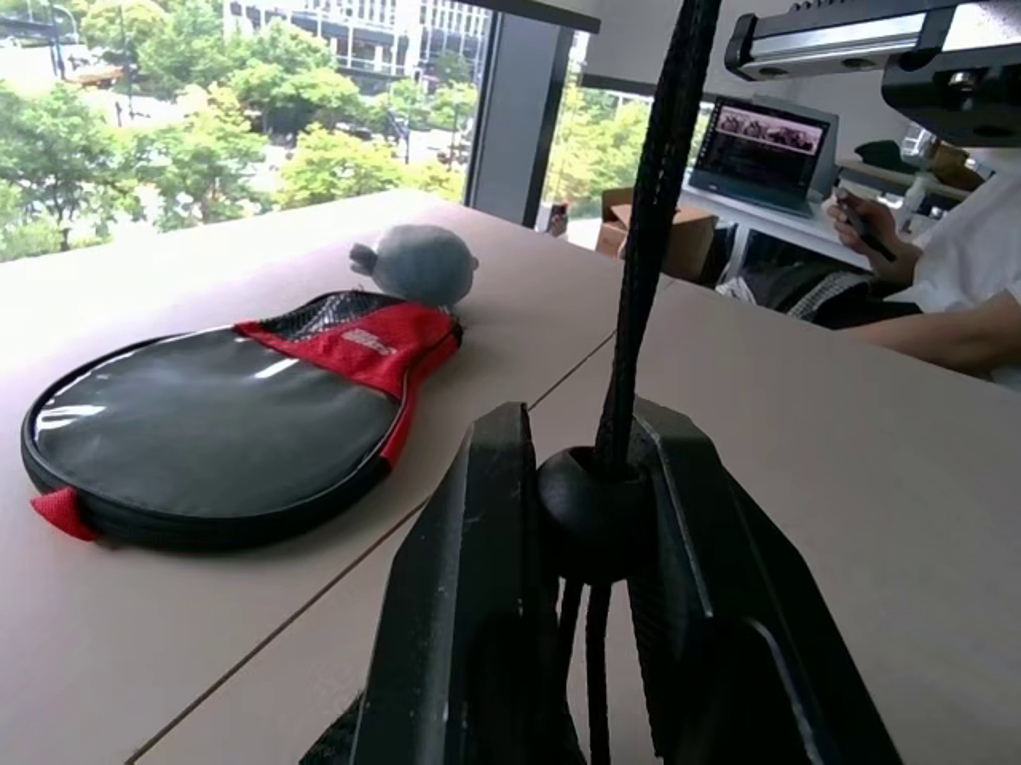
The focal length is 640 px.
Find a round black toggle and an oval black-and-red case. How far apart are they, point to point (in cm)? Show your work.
Round black toggle: at (600, 533), depth ~ 7.4 cm
Oval black-and-red case: at (235, 437), depth ~ 30.4 cm
Gap in the image plane ~ 14.3 cm
Depth gap = 30.4 - 7.4 = 23.0 cm
Total distance = sqrt(gap in the image plane**2 + depth gap**2) = sqrt(14.3**2 + 23.0**2) = 27.1 cm
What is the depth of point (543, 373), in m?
0.45
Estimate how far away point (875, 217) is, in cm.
102.2
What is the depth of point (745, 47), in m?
0.15
